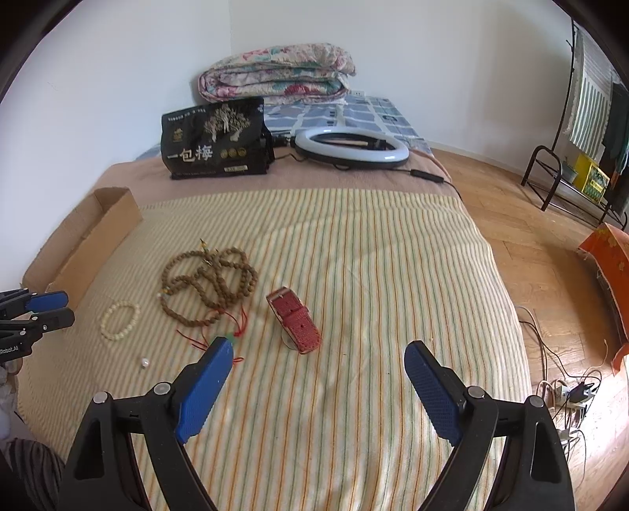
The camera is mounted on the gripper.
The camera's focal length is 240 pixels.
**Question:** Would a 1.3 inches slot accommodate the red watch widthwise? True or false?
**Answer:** True.

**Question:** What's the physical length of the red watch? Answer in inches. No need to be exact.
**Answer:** About 2 inches.

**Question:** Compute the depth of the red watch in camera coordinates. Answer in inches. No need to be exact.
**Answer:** About 7 inches.

